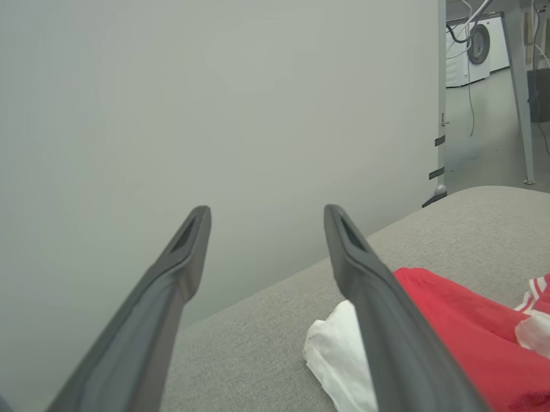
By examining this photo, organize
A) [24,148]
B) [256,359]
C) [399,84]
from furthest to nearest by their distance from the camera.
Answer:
1. [399,84]
2. [24,148]
3. [256,359]

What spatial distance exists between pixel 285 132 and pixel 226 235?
249mm

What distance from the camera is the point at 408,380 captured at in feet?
0.184

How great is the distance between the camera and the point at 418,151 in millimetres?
783

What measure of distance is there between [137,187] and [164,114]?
0.451ft

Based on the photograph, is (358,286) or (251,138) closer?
(358,286)

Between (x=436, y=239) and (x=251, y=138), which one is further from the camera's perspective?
(x=251, y=138)

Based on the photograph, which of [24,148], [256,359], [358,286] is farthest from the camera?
[24,148]

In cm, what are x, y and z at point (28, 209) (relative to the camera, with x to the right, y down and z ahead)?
(-40.1, 0.6, 42.7)

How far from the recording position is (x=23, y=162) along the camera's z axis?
40.5cm

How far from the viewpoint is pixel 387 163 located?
74.5cm

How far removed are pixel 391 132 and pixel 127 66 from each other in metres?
0.600

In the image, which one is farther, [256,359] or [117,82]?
[117,82]

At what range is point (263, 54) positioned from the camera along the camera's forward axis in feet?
1.696

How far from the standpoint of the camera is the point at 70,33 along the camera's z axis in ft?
1.250

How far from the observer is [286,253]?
2.247ft

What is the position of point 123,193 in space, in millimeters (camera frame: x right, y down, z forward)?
(-269, -22, 484)

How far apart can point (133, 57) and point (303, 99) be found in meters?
0.325

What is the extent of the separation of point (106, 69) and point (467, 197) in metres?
0.678

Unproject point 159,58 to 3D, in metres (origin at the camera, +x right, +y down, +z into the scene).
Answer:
(-0.189, -0.244, 0.444)

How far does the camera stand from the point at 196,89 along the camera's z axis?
48.4cm

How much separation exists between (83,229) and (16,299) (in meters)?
0.173

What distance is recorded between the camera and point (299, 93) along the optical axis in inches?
22.60
